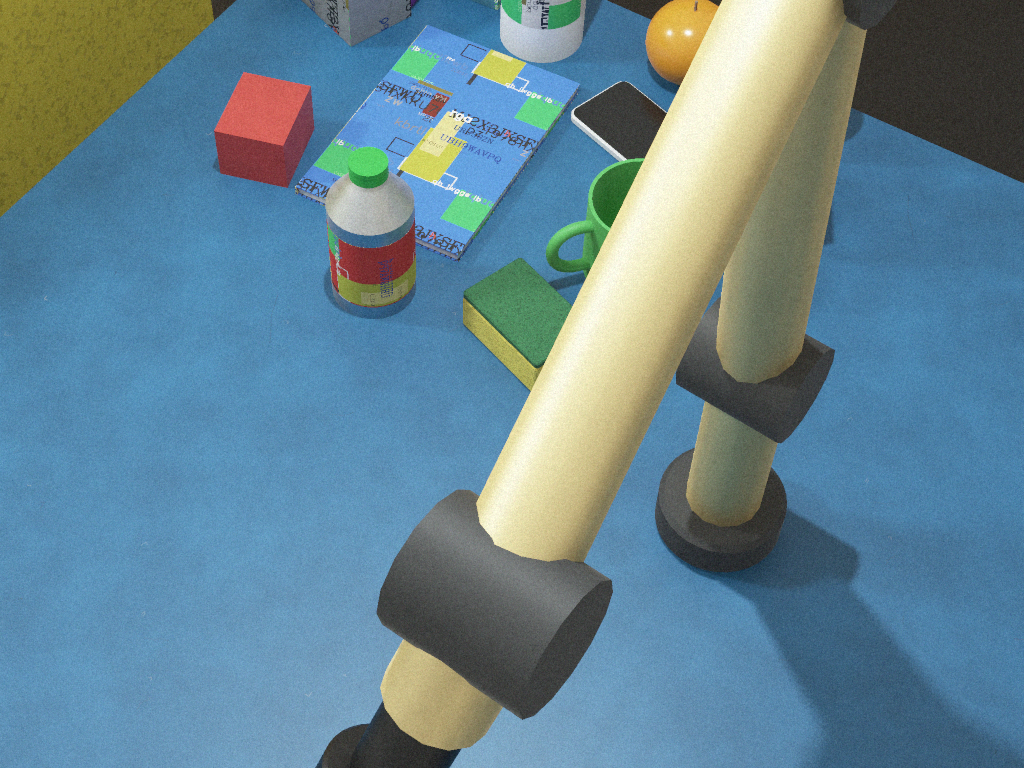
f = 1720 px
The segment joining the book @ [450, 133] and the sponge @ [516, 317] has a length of 0.8 feet.
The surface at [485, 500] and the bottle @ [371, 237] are 1.9 feet apart.
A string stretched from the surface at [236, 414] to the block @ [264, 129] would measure 0.8 feet.
